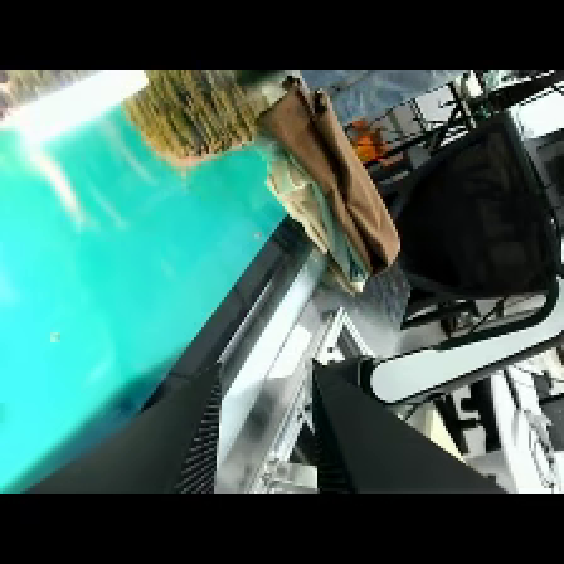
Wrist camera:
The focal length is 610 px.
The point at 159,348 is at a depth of 66.4 centimetres.
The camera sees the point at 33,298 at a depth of 55.2 centimetres.
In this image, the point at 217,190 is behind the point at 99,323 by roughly 23.4 centimetres.
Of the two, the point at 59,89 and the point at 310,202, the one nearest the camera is the point at 59,89.
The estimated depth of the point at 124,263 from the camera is 65.8 centimetres.
